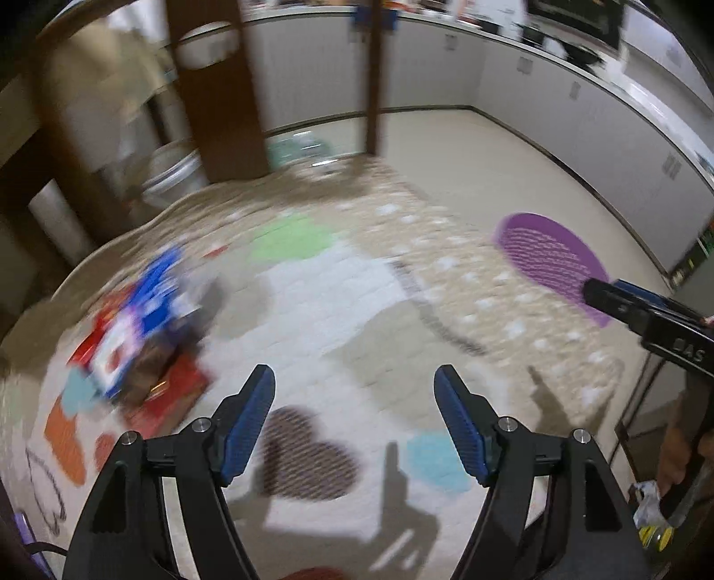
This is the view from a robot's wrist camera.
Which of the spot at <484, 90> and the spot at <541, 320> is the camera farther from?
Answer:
spot at <484, 90>
